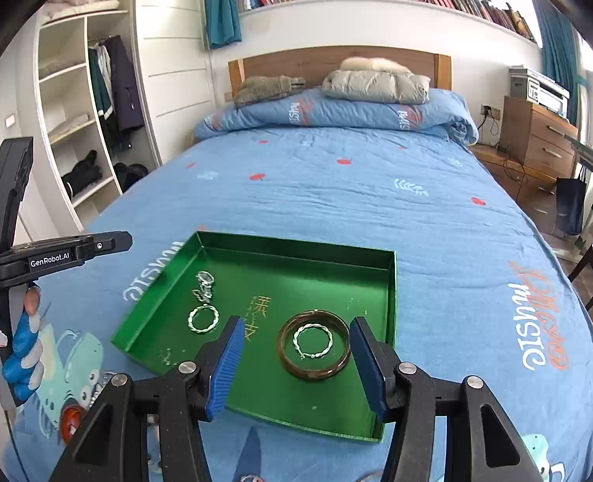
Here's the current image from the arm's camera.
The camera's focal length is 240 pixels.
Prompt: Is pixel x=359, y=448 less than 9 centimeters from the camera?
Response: no

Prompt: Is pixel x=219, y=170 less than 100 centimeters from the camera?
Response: yes

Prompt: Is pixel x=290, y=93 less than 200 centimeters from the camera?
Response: yes

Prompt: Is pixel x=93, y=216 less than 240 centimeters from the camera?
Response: yes

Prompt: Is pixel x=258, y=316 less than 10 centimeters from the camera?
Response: no

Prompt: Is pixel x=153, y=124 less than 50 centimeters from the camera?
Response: no

